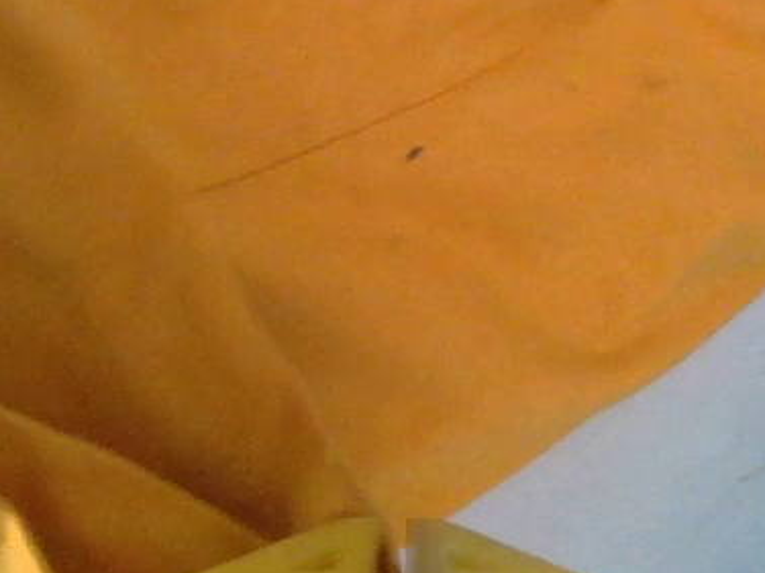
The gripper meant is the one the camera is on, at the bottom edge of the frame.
Q: Give me the in-plane correction for aiming the gripper at the orange cloth at 296,143. (in mm) A rough figure will do. Answer in a sentence.
A: Jog 16 millimeters to the left and 34 millimeters up.
Q: How deep is the orange cloth at 296,143 relative to the fingertips, in the gripper's pointing direction, in mm? A rough figure will do. Tell me briefly.
A: Roughly 51 millimeters ahead of the tips.
